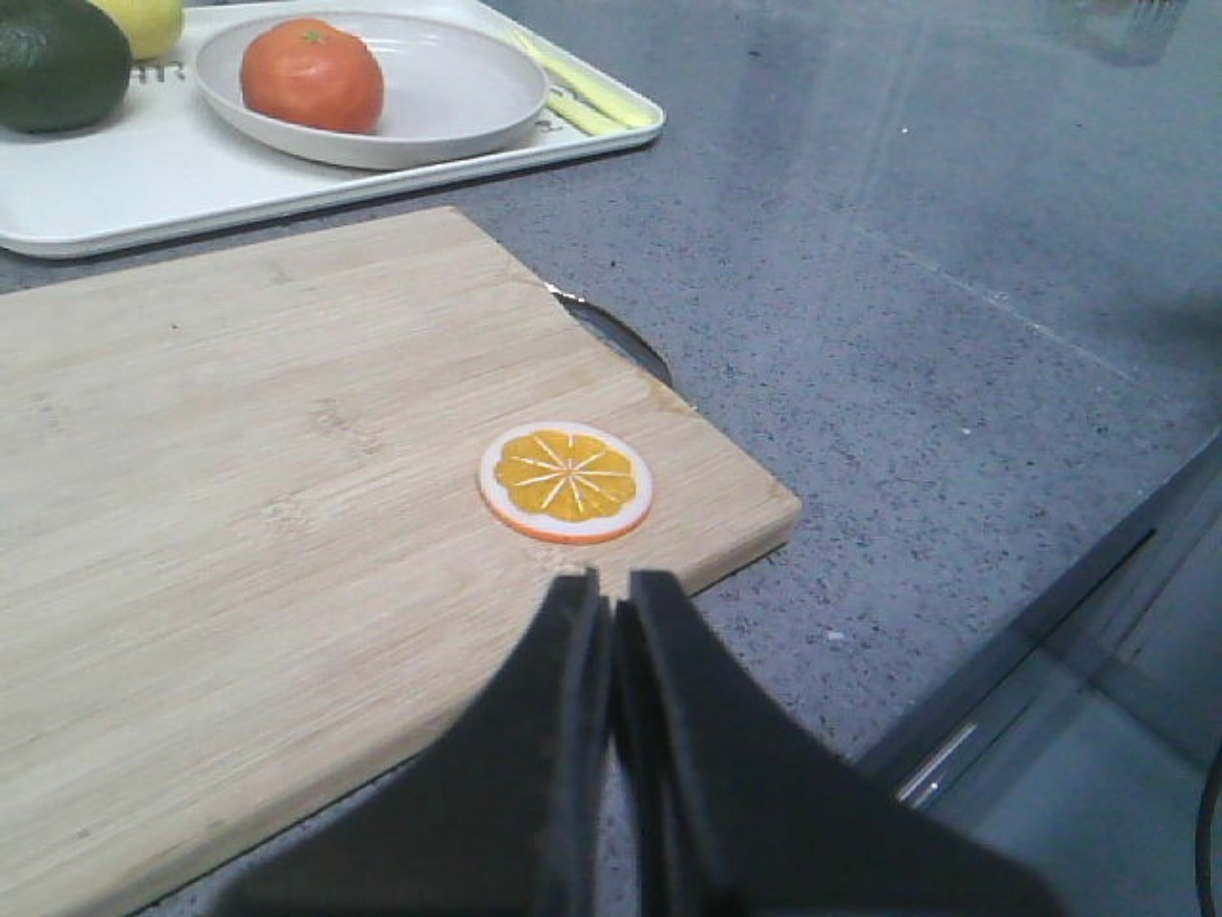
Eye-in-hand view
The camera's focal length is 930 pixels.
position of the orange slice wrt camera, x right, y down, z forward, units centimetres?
(-1.5, 2.2, 30.7)
